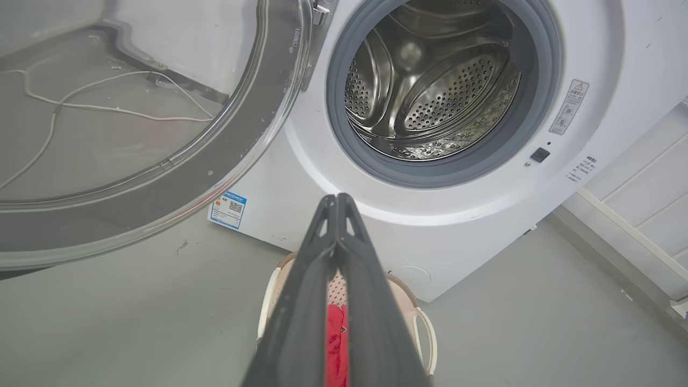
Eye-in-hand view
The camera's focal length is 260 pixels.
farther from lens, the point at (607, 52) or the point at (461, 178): the point at (461, 178)
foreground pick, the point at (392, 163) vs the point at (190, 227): the point at (392, 163)
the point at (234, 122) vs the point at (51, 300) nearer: the point at (234, 122)
